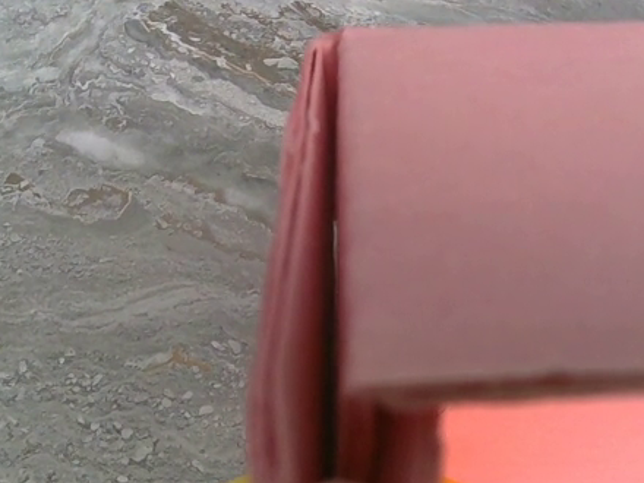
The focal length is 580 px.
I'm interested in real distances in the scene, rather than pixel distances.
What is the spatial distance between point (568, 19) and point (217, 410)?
13.05 inches

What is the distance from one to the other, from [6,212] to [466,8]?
274mm

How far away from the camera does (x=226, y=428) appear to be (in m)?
0.18

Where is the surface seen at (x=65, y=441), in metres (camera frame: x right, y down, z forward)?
(-0.076, 0.059, 0.168)

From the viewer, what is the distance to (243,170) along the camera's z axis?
0.24 metres

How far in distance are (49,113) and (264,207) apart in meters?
0.09

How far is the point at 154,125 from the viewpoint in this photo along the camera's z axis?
0.788ft

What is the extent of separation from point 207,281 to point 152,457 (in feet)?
0.21

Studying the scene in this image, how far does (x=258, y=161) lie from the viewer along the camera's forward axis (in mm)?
243

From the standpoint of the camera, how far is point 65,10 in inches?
10.36

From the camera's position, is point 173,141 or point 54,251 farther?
point 173,141

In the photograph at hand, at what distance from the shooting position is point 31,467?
16.2 cm

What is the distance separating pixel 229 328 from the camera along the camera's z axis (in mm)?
199

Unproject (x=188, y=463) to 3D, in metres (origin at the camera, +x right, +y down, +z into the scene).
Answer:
(-0.041, 0.068, 0.172)

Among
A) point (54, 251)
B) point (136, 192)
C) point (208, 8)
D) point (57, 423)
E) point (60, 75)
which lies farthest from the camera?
point (208, 8)

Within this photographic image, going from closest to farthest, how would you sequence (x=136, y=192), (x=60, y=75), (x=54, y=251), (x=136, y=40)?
1. (x=54, y=251)
2. (x=136, y=192)
3. (x=60, y=75)
4. (x=136, y=40)

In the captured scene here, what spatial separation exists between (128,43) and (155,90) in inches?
1.17

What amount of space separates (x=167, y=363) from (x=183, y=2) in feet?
0.61

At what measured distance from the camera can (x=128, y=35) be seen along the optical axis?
0.867 ft

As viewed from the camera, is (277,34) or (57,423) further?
(277,34)

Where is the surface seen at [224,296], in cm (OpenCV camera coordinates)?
(-3.5, 2.0, 20.6)

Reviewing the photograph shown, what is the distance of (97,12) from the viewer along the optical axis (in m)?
0.27

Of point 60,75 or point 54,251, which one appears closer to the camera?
point 54,251
